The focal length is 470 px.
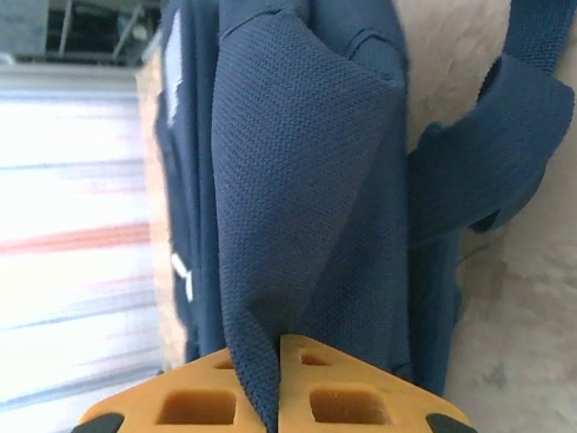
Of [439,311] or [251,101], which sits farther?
[439,311]

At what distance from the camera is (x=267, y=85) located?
3.28 inches

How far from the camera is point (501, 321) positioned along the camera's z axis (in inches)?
7.13

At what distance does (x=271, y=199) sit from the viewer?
84 mm

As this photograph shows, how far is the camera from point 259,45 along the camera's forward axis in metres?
0.085

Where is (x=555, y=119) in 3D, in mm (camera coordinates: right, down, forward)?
(76, -28, 134)

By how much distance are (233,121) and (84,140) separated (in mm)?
693

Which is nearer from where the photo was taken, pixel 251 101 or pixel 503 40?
pixel 251 101

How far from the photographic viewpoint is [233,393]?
72 mm

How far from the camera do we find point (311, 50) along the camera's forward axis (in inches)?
3.30

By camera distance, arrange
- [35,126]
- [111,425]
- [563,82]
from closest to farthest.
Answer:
[111,425]
[563,82]
[35,126]

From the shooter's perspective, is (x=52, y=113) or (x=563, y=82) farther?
(x=52, y=113)

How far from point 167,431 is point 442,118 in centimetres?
17.0

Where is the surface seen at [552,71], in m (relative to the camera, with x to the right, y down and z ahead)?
(0.085, -0.047, 0.150)

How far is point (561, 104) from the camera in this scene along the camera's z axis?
135mm

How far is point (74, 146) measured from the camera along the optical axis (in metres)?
0.694

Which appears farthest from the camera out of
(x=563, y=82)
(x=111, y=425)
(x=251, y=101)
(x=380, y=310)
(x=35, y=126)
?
(x=35, y=126)

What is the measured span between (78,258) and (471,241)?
25.58 inches

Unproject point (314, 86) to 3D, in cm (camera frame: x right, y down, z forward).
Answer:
(0.5, -2.3, 8.3)

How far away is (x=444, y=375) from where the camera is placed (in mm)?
186

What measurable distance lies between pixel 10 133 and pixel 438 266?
2.238 feet

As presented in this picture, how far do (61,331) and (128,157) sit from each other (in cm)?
28.4

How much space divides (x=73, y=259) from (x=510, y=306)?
664 mm
